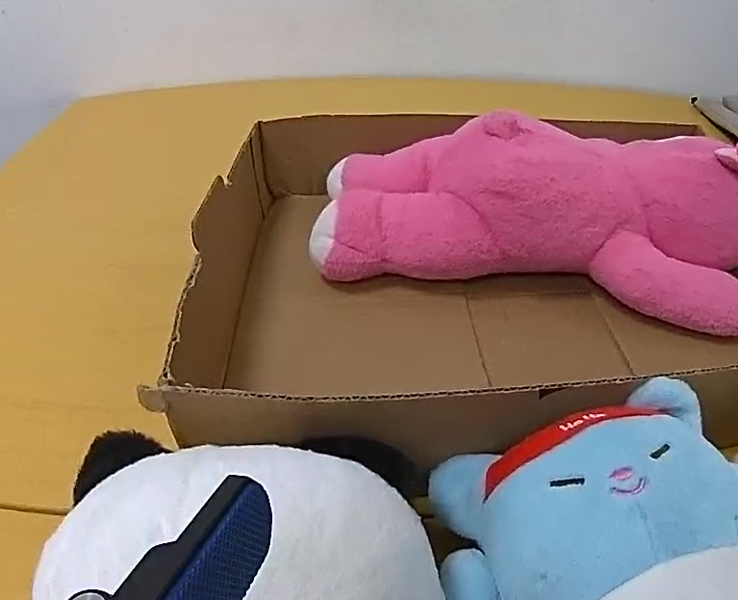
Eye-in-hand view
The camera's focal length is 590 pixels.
(1) How distant is the blue cat @ (641, 598) from point (406, 581)? Tell me briefly.
Solution: Close to 8.1 centimetres.
(2) Out of the blue cat @ (641, 598) and point (38, 224), which one is the farther away? Tell me briefly.
Solution: Farther: point (38, 224)
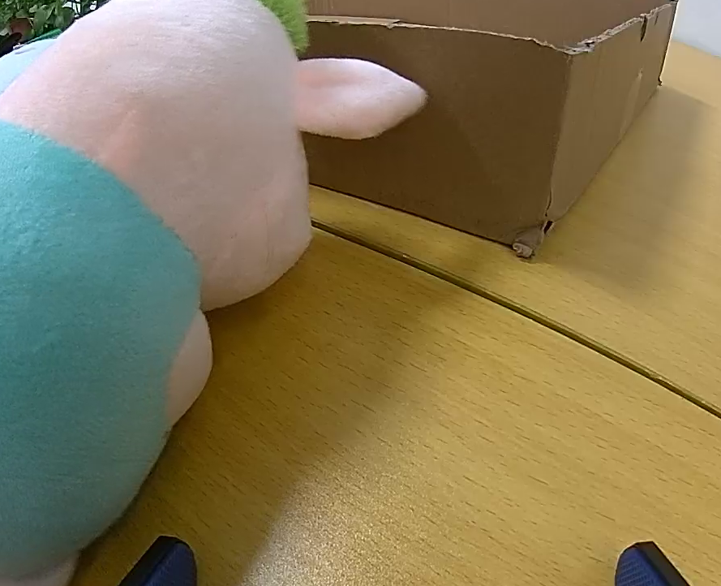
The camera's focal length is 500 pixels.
(3) How distant is the cardboard box @ (481, 103) from the teal shirt @ (75, 290)? Tell me briefly.
Solution: Close to 12.9 centimetres.
(4) Out of point (199, 415) and the teal shirt @ (75, 290), which one is the farther away? Tell me briefly.
Solution: Farther: point (199, 415)
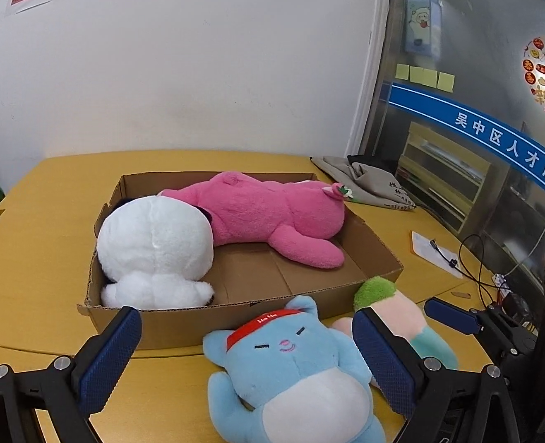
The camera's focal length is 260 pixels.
(5) How distant is the shallow cardboard box @ (250, 323) from the grey cloth bag @ (367, 184)? Tell me briefly.
Solution: Close to 67.4 centimetres.
(6) Out of the grey cloth bag @ (367, 184) and the shallow cardboard box @ (250, 323), which one is the farther away? Tell me briefly.
Solution: Farther: the grey cloth bag
